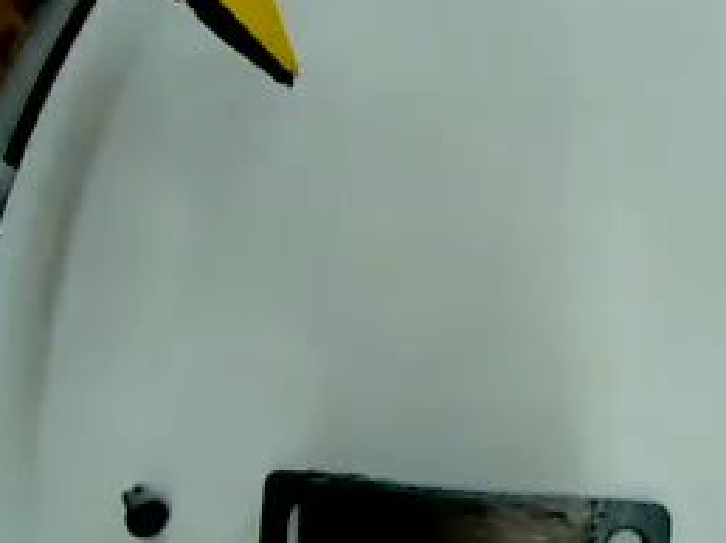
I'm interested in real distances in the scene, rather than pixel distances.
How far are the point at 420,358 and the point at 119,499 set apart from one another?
13.8 centimetres

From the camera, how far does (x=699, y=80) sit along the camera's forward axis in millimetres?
223

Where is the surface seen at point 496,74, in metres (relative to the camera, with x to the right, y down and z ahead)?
(0.053, -0.086, 0.247)

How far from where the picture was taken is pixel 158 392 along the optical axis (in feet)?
0.757

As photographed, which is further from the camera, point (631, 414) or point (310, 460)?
point (310, 460)

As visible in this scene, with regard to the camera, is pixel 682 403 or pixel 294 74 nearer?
pixel 294 74

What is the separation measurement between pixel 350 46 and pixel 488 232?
0.400 feet

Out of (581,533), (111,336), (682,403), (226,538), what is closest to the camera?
(581,533)

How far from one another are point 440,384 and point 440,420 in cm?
1.3

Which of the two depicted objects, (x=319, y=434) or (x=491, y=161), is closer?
(x=319, y=434)

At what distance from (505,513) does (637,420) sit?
0.225ft

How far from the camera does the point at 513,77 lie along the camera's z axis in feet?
0.801

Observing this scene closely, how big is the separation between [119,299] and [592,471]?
207mm

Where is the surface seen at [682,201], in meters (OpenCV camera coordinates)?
(0.119, -0.030, 0.204)

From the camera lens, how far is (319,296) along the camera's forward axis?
227 millimetres

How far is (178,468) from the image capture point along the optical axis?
0.217m

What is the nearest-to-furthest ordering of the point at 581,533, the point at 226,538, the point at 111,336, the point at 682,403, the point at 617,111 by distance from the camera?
the point at 581,533
the point at 682,403
the point at 226,538
the point at 617,111
the point at 111,336

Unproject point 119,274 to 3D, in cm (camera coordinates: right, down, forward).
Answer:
(-11.3, -0.2, 25.9)

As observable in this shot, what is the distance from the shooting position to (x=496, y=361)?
0.200m

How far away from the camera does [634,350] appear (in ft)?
0.617

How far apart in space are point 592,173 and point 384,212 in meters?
0.082

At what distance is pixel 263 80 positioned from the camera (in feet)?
0.917

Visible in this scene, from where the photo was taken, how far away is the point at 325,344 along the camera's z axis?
0.219 m
